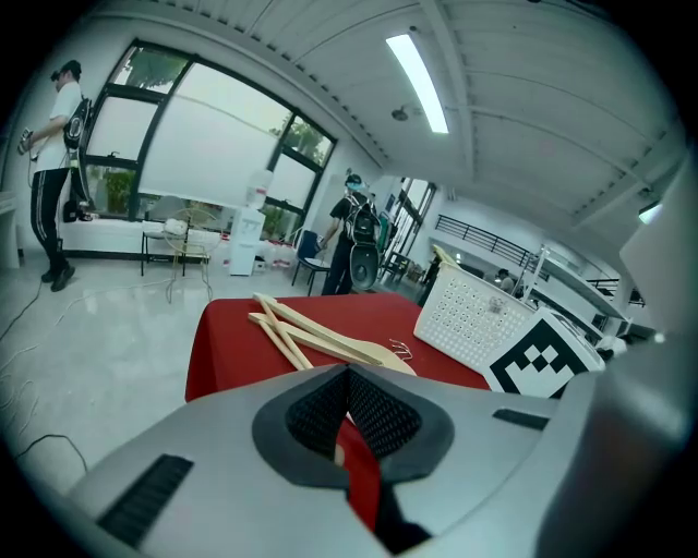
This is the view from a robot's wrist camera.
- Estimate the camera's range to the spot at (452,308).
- About 37.5 cm from the camera.
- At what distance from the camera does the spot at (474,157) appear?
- 176.3 cm.
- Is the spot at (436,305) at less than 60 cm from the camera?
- yes
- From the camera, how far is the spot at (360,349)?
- The depth is 25.7 cm.
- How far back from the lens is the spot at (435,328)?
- 39.9 cm, roughly.
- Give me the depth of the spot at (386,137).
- It's about 242.3 cm away.
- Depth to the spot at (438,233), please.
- Around 462.9 cm.
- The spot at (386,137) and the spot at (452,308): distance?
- They're about 341.3 cm apart.
